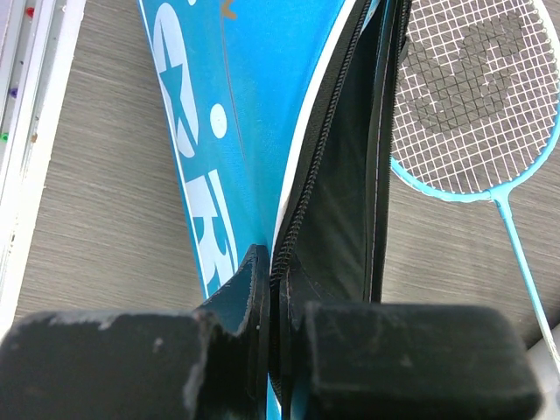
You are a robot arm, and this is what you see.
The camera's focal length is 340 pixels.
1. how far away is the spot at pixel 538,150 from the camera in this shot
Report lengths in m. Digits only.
0.35
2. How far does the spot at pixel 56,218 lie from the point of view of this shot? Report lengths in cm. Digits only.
30
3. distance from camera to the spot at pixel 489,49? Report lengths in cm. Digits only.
33
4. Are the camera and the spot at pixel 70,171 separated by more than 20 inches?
no
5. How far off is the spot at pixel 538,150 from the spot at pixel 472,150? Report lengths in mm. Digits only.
75
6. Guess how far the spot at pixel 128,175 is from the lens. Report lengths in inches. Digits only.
12
